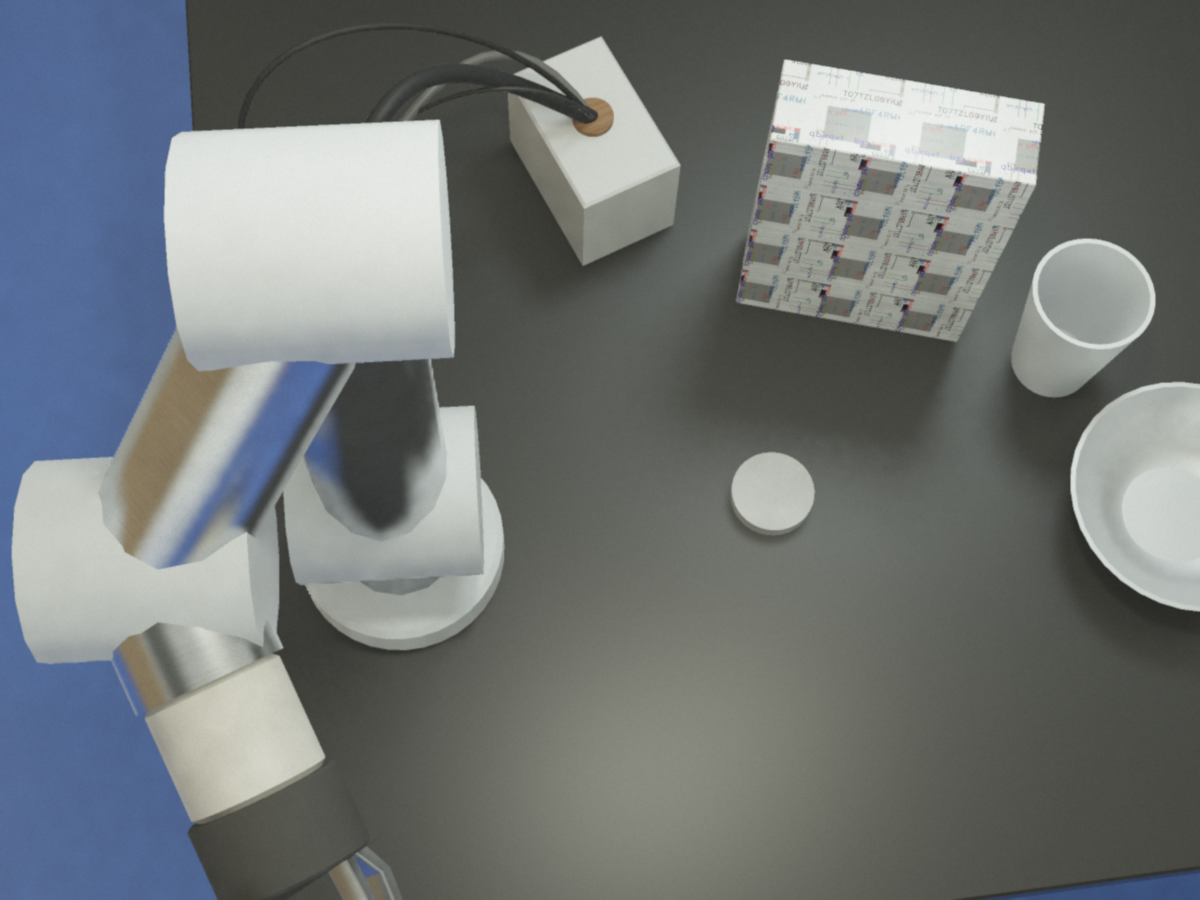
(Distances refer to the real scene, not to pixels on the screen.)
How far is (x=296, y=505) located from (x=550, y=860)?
0.28 m

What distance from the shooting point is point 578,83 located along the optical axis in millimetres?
1199

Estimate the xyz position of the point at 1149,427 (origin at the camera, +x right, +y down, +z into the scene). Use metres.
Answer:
(0.378, -0.015, 1.189)

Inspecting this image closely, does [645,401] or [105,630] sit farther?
[645,401]

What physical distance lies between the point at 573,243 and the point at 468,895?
460 mm

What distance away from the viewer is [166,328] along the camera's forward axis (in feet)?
6.81

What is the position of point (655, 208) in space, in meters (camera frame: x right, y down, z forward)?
(0.039, -0.170, 1.219)

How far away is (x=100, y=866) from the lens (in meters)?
1.84

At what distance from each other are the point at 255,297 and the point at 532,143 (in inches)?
21.20

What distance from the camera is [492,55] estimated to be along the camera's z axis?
3.748 ft

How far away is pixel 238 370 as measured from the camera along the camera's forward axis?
29.73 inches

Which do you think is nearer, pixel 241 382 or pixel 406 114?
pixel 241 382

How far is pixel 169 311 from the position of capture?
6.838 feet

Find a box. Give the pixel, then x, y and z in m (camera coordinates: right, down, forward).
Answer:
(886, 199), at (0.177, -0.155, 1.070)

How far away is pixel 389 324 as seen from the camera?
0.73 m

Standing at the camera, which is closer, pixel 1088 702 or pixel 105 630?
pixel 105 630

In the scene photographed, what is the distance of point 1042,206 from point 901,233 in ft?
0.71

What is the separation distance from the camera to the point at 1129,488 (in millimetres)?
1187
